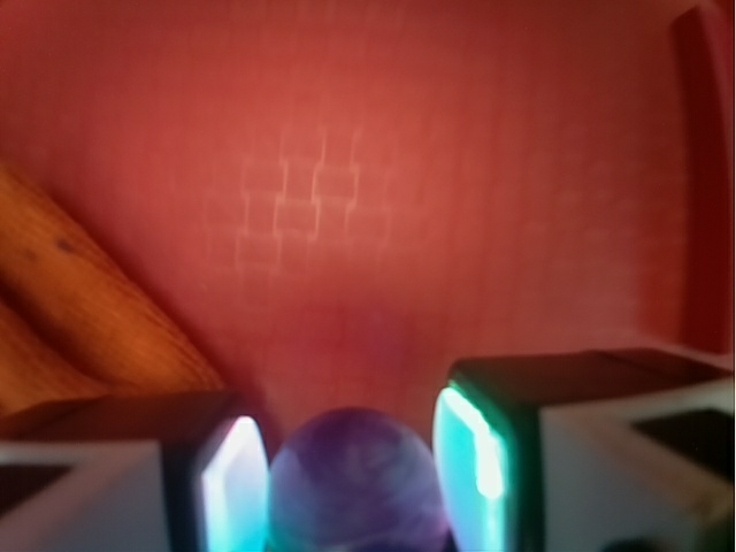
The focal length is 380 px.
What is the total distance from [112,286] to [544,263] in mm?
98

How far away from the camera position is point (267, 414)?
0.298 feet

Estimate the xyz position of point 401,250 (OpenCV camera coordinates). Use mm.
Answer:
(12, -7, 91)

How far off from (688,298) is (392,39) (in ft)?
0.333

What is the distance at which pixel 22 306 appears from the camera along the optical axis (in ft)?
0.232

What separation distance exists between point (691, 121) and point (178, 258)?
13.6cm

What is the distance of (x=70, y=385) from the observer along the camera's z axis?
0.214 feet

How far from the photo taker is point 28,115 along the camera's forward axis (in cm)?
8.5

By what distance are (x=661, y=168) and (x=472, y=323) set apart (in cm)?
6.6

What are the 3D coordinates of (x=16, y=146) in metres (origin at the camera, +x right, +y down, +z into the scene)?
(-0.082, -0.033, 0.085)

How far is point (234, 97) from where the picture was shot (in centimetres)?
8.7

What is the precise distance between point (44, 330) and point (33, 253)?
16 millimetres

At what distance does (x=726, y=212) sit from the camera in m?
0.083

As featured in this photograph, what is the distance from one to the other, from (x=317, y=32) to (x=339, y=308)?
0.066 meters

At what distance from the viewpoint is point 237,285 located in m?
0.089

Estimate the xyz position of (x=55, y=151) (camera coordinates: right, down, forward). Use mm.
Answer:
(-71, -31, 86)

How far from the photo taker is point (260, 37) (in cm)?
8.7

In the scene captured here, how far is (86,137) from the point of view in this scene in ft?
0.282
